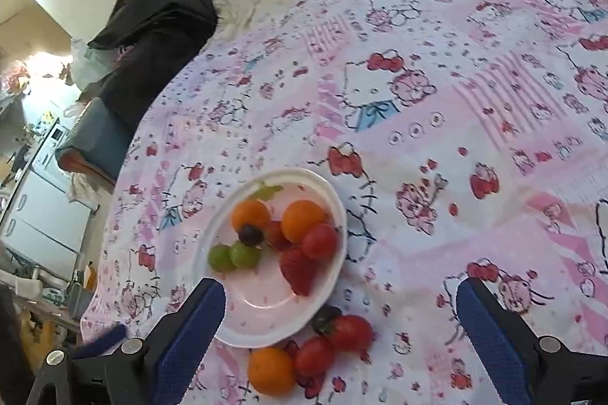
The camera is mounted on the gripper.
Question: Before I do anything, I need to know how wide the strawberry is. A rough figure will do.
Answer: 40mm

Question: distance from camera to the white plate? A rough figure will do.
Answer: 270mm

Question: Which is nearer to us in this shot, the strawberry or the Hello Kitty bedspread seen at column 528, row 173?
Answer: the Hello Kitty bedspread

